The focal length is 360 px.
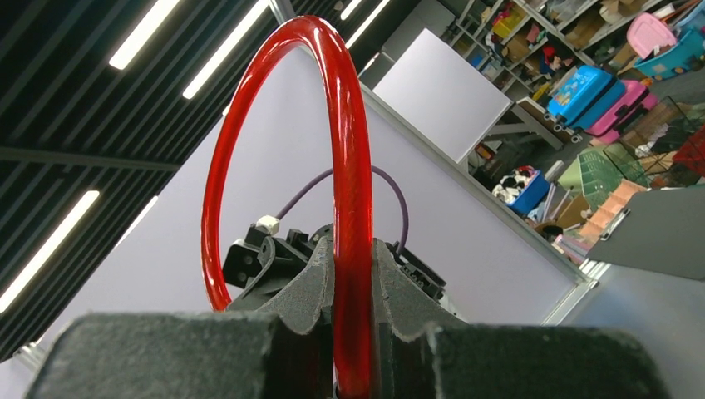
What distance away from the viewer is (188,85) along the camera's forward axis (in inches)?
103.69

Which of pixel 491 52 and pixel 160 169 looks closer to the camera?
pixel 160 169

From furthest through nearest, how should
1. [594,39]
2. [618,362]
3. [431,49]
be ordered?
1. [594,39]
2. [431,49]
3. [618,362]

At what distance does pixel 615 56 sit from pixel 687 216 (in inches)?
156.30

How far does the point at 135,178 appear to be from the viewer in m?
2.87

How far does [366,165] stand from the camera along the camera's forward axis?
118mm

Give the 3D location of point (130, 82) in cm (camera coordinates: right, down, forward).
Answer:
(-140.6, -74.1, 219.3)

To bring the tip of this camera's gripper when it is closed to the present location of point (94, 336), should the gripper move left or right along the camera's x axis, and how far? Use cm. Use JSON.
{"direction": "left", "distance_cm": 2.3}

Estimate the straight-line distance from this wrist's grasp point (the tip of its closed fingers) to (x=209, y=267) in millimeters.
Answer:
113

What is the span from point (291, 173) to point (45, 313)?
3577 millimetres

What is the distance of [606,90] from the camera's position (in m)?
2.36

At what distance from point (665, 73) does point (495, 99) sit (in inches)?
52.89

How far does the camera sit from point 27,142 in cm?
186.3

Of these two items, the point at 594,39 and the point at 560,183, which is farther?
the point at 594,39

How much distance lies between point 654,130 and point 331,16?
121.73 inches

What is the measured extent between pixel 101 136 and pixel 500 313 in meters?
2.52

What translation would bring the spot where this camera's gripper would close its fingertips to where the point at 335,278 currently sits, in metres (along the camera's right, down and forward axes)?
(-0.006, 0.006, -0.039)

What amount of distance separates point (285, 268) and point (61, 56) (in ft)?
7.10

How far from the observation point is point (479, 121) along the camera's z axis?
11.935 ft

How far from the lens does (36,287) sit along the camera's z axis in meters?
2.77

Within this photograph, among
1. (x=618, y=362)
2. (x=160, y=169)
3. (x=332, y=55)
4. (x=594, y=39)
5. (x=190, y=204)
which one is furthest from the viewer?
(x=594, y=39)

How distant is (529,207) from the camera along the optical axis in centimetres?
290.3

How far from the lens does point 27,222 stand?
2235 millimetres

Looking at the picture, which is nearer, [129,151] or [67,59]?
[67,59]

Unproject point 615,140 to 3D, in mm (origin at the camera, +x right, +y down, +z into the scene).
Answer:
(1753, -430, 2432)

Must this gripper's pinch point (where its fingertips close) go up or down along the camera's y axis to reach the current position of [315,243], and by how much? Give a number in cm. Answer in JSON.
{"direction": "down", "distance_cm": 2.2}

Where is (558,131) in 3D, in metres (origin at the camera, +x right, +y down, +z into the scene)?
(2.078, -0.744, 3.727)
